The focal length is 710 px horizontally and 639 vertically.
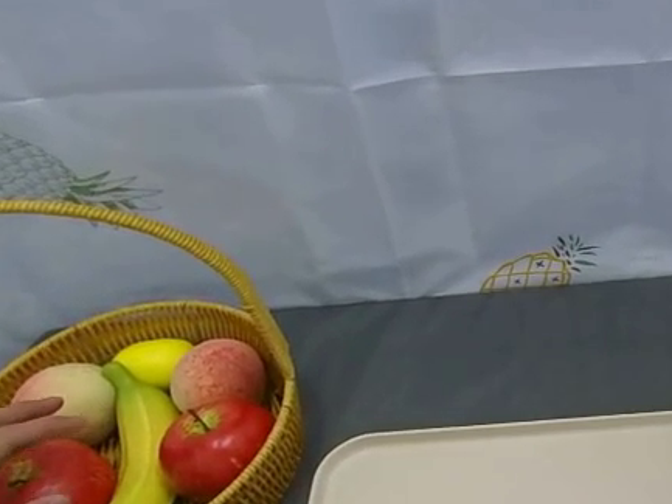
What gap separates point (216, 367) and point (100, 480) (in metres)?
0.115

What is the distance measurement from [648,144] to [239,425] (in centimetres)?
40.9

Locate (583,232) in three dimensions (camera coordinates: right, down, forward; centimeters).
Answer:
(23.4, -2.2, 65.5)

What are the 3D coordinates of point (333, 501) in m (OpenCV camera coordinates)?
(-0.001, 0.211, 0.558)

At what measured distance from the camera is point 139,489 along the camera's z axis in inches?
22.56

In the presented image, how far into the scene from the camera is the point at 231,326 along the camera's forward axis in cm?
67.3

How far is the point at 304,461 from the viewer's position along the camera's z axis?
1.979 ft

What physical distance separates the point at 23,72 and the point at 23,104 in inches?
1.20

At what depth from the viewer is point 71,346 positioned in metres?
0.690

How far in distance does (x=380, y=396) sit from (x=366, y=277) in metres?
0.142

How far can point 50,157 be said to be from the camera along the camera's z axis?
64.2cm

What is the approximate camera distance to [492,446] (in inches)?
21.58

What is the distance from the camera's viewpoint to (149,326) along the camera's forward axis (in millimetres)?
704

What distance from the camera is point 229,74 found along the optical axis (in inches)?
21.95

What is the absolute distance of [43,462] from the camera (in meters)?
0.567

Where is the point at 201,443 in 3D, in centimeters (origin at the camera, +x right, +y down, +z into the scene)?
(-9.1, 15.1, 55.0)

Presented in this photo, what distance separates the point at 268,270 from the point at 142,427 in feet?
0.606
